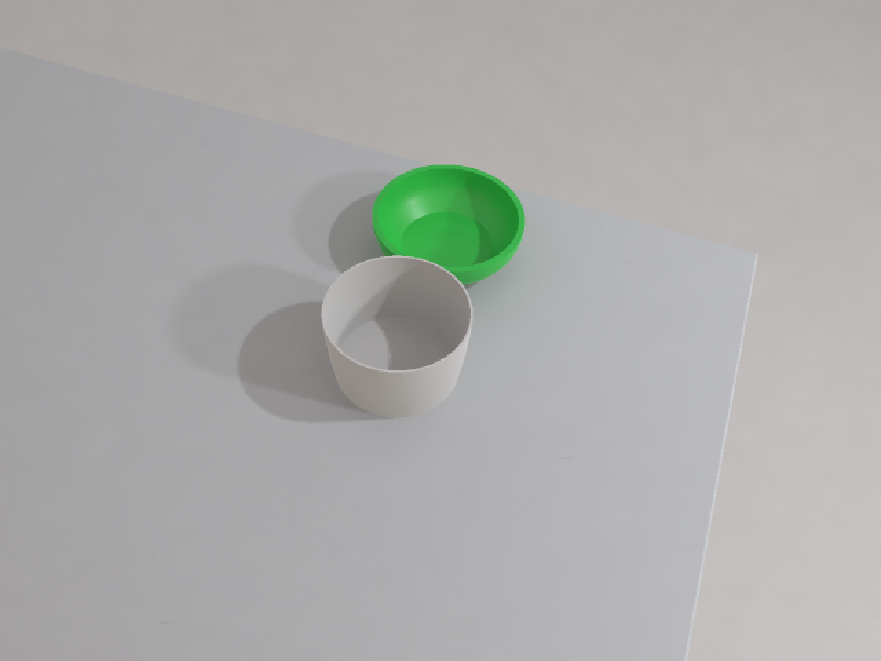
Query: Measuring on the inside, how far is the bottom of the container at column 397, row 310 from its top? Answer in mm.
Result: 59
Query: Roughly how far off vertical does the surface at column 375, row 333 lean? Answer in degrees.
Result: 90
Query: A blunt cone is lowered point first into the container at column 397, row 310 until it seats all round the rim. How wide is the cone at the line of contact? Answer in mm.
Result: 98
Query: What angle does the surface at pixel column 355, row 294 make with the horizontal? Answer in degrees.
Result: 85
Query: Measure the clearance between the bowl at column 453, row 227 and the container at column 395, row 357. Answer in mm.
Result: 15
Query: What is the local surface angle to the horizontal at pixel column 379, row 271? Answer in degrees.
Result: 87
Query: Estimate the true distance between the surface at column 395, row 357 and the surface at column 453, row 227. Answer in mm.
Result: 138
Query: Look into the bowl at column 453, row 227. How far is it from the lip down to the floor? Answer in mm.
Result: 32
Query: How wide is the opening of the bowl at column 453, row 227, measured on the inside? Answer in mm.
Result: 109
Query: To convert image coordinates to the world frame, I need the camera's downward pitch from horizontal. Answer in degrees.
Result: 52
